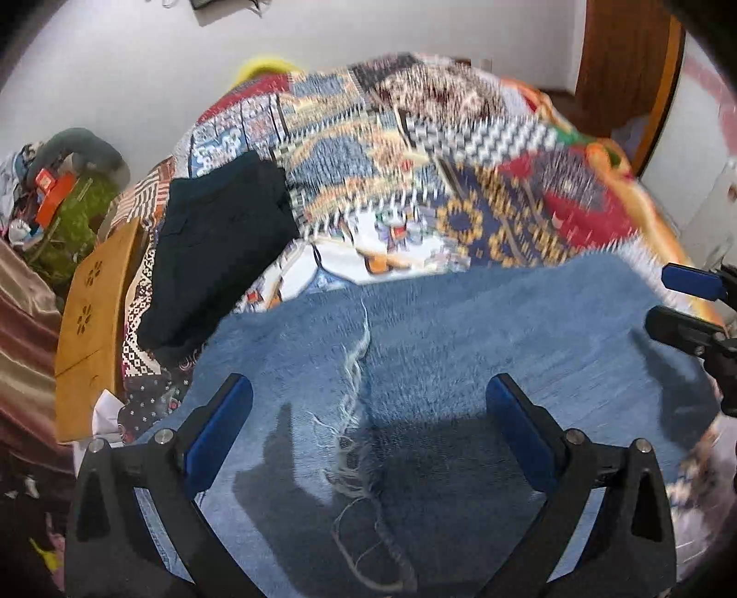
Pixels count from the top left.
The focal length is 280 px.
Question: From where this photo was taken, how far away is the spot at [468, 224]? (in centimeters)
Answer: 22.9

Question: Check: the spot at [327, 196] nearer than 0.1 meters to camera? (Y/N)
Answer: N.

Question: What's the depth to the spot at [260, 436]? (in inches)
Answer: 5.5

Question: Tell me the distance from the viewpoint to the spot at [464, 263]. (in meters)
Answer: 0.197

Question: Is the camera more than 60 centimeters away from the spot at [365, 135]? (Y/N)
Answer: N.

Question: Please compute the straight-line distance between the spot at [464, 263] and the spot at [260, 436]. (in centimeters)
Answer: 17.8

